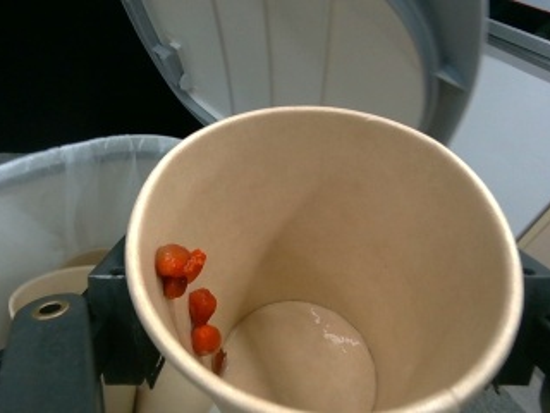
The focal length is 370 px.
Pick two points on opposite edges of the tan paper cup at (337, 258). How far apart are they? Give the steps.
Real size ≈ 7.1 cm
Endpoints: (126, 258), (518, 258)
Size in pixels = 518 − 126 = 392 px
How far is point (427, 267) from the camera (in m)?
0.095
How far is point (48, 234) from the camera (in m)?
0.251
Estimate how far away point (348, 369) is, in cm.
13.7
